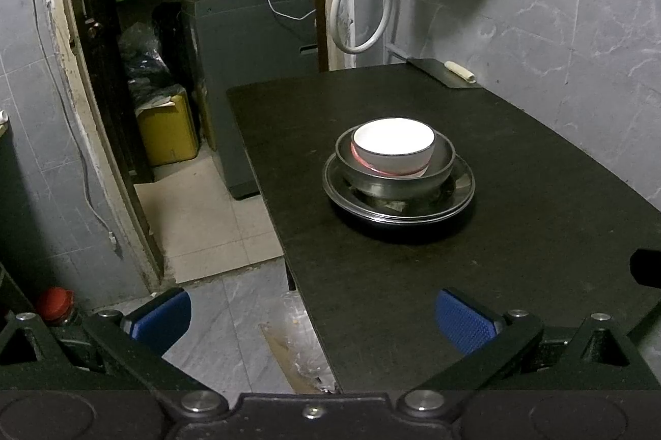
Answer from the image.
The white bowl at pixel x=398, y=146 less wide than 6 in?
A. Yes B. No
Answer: A. Yes
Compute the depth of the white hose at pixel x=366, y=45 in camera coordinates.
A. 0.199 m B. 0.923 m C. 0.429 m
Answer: B. 0.923 m
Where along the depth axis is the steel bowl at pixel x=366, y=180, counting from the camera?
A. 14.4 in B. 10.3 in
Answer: A. 14.4 in
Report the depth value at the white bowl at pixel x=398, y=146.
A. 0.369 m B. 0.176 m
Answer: A. 0.369 m
